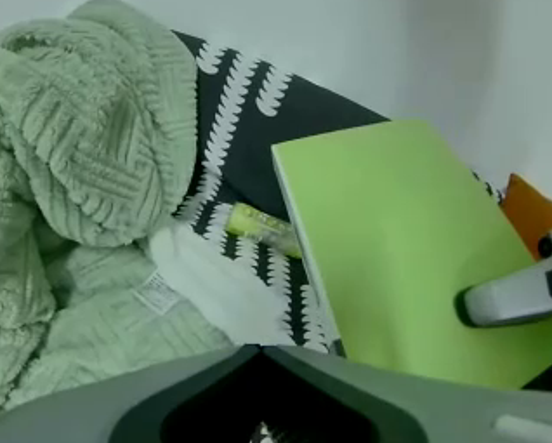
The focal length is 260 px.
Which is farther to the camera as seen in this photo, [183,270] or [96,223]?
[183,270]

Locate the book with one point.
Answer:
(408, 251)

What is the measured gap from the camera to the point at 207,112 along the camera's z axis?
46.0 cm

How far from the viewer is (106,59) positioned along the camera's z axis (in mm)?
224

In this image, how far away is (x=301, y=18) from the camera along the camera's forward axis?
0.406m

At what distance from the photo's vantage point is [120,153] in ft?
0.851

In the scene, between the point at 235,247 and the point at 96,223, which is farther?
the point at 235,247

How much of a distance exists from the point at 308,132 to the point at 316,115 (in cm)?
3.8

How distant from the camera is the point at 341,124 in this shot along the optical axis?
0.505 metres

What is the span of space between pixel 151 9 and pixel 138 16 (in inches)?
3.66

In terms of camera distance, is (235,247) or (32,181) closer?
(32,181)

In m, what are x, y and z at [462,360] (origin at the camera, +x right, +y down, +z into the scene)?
(0.101, 0.075, 0.116)

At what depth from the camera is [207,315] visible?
13.04 inches

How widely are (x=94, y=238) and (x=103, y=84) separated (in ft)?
0.548

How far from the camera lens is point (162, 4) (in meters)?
0.381

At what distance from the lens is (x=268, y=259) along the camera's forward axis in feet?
1.659

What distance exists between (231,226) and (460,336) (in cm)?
42.6

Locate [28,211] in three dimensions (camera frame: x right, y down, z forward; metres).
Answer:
(-0.244, -0.010, 0.198)
